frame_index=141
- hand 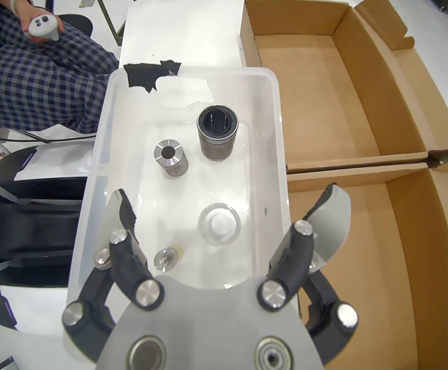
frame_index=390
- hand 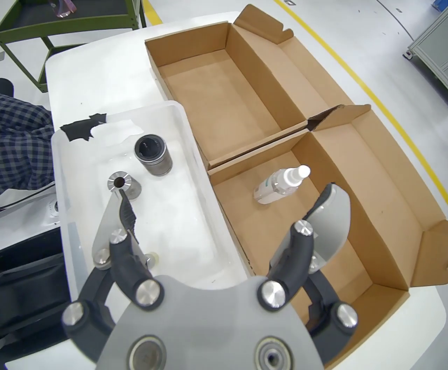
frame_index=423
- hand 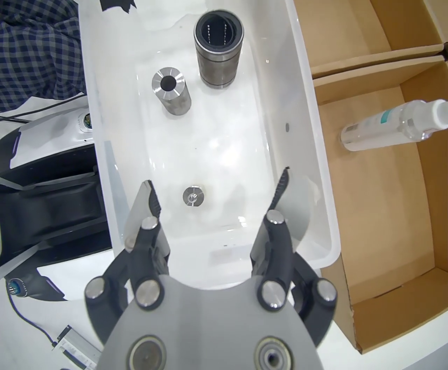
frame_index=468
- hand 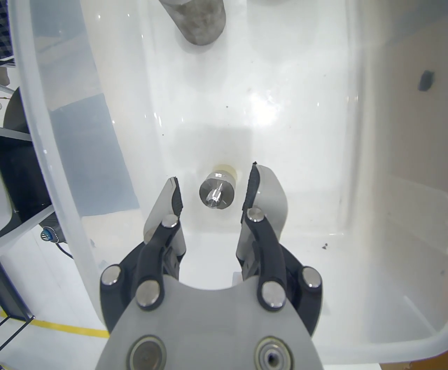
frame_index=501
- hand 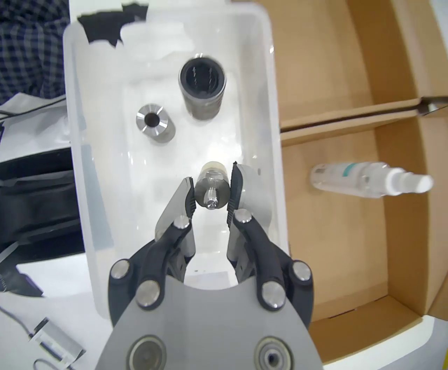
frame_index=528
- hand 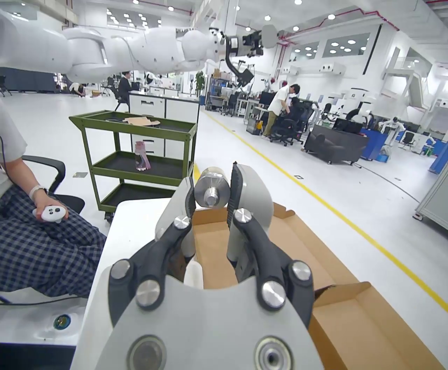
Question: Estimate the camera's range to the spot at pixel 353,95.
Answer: around 298.6 cm

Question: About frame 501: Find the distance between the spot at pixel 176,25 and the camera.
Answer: around 15.8 cm

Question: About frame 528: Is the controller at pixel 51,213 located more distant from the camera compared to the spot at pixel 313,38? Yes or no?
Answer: no

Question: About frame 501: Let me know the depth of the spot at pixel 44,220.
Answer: around 48.0 cm

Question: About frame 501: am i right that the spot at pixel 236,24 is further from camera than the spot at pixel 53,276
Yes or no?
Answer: no

